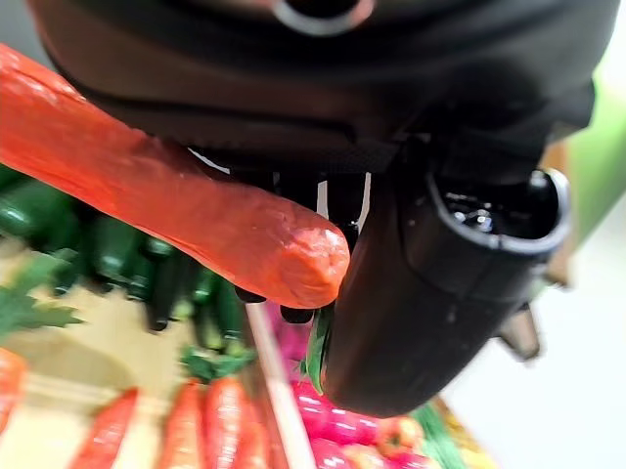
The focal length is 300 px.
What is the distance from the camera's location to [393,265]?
5.9 cm

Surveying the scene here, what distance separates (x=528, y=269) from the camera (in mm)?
53

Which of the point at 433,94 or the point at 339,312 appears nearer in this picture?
the point at 433,94

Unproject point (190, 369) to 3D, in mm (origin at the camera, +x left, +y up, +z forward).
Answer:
(155, -138, 331)

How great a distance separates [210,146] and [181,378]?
0.326m

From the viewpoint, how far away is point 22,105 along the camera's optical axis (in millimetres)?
84

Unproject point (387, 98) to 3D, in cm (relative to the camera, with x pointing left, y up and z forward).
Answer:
(-1.0, 2.5, 4.9)

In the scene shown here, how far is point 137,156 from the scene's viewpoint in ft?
0.304

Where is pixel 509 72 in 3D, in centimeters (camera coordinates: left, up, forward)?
(-2.7, 2.6, 4.4)

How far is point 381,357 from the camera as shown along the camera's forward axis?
0.074 m

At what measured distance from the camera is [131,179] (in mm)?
95

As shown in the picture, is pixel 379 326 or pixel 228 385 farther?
pixel 228 385

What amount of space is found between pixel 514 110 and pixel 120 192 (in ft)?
0.361

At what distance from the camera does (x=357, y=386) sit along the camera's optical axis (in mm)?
85

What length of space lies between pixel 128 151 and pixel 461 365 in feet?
0.368

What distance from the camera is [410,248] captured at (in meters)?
0.056

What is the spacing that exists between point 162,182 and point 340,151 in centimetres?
6.3

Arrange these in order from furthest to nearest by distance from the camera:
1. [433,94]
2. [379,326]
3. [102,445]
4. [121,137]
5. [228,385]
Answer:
1. [228,385]
2. [102,445]
3. [121,137]
4. [379,326]
5. [433,94]

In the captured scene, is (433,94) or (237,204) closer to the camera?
(433,94)

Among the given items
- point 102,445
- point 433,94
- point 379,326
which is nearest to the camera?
point 433,94

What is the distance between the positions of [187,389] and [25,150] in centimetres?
27.4

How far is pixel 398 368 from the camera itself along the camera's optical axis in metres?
0.074
